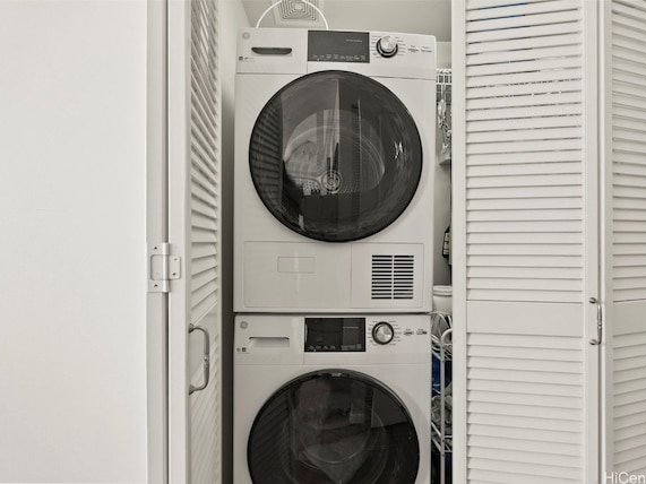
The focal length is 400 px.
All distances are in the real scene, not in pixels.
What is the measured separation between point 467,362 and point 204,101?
1145 millimetres

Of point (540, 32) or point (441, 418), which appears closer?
point (540, 32)

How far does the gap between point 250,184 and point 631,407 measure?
148 centimetres

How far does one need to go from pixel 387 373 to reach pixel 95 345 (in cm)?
104

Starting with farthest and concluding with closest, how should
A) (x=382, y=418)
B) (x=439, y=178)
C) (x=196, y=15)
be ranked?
1. (x=439, y=178)
2. (x=382, y=418)
3. (x=196, y=15)

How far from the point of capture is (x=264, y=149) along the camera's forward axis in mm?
1537

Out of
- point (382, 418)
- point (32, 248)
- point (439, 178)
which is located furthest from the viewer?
point (439, 178)

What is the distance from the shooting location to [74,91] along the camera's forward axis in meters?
0.83

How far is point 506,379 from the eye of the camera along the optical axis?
1.26m

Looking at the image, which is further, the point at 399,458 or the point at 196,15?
the point at 399,458

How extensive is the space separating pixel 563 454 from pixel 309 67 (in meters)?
1.58

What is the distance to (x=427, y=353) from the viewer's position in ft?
5.05

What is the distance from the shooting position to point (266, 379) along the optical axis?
4.98ft

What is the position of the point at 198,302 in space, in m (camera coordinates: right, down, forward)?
(-0.33, 0.16, 1.07)

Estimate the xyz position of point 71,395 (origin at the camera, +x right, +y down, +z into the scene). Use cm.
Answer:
(-50, 31, 82)

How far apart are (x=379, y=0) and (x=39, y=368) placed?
83.7 inches

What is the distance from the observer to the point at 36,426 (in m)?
0.82

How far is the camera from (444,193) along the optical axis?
236cm

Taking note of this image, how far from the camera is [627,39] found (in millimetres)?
1230

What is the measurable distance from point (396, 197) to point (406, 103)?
0.37 metres

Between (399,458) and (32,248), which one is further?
(399,458)

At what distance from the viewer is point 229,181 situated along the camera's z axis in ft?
5.91

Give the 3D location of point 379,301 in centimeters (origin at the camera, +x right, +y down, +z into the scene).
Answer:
(22, 23, 155)
